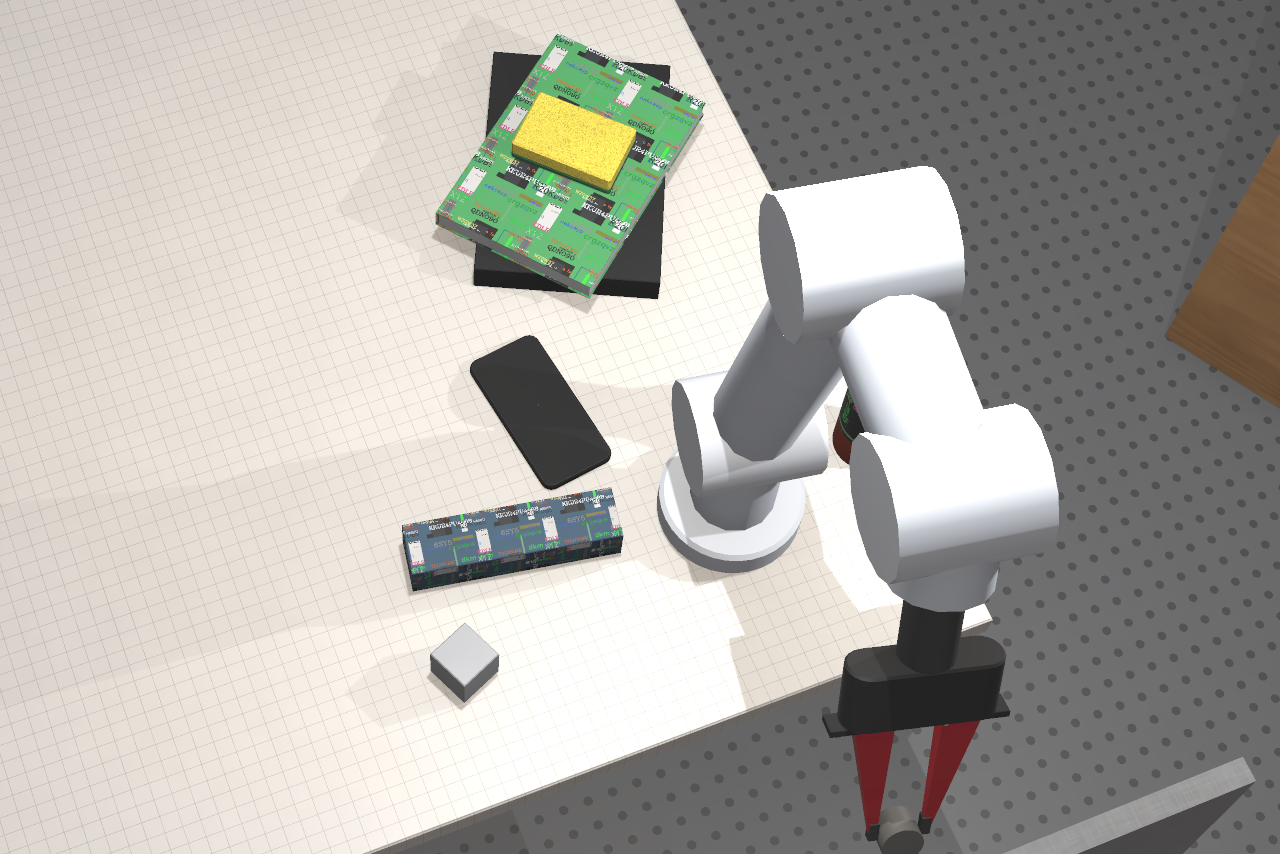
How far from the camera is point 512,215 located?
6.931ft

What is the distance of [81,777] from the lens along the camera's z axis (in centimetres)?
189.1

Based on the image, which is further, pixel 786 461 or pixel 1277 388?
pixel 1277 388

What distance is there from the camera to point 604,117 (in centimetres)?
214.1

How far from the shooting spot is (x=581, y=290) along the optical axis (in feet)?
6.888

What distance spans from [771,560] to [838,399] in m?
0.185

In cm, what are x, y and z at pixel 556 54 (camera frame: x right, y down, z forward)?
(-8.2, -36.6, 220.1)

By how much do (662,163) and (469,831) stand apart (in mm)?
893

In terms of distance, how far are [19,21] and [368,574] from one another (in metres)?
0.700

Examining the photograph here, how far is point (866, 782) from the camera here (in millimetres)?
1622

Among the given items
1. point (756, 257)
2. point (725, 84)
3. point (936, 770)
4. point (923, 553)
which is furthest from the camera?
point (725, 84)

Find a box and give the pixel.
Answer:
[512, 539]

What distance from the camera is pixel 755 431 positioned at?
178.2 cm

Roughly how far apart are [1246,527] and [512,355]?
1.206 meters

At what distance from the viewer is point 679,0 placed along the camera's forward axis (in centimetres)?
319.4

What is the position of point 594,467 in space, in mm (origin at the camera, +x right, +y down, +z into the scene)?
(-42, 37, 2052)

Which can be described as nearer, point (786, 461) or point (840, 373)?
point (840, 373)

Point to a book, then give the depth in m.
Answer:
[556, 206], 2.121 m

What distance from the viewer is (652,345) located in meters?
2.120
